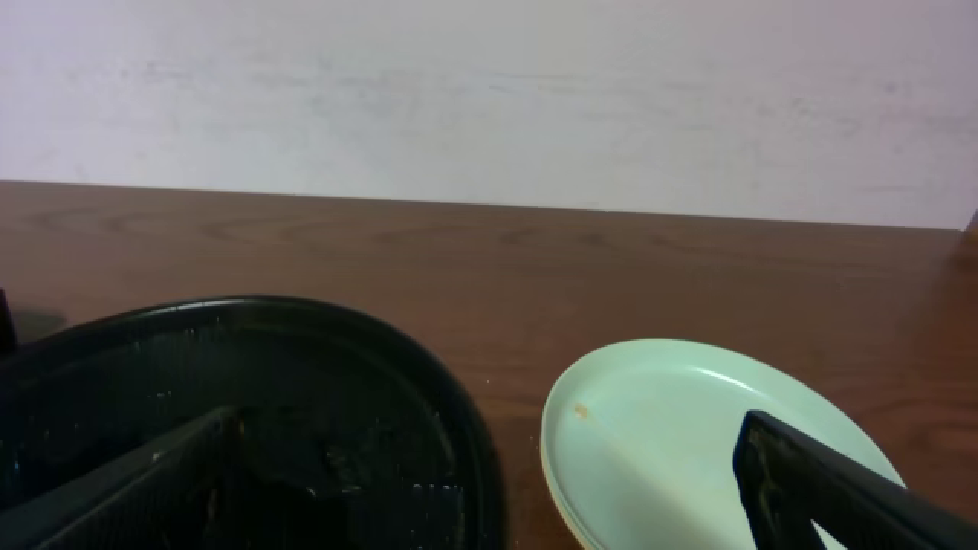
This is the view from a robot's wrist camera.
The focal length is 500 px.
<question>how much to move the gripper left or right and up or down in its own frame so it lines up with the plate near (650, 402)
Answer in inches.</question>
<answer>right 4.2 in; down 5.5 in</answer>
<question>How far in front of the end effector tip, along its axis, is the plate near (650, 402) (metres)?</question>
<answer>0.188 m</answer>
